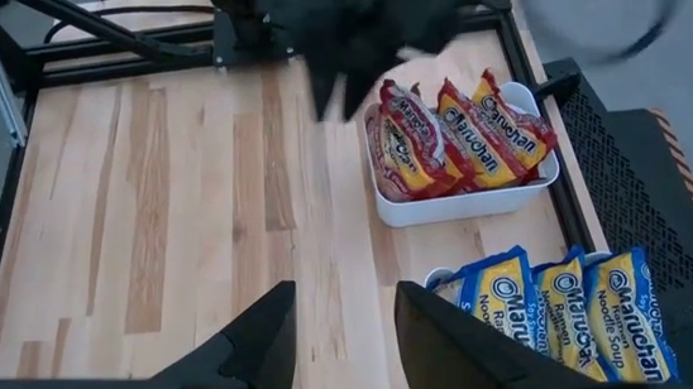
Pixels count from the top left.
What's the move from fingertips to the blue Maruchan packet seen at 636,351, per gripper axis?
0.269 m right, 0.164 m down and 0.192 m forward.
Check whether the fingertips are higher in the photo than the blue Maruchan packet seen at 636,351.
Yes.
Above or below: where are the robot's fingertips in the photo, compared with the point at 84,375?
Above.
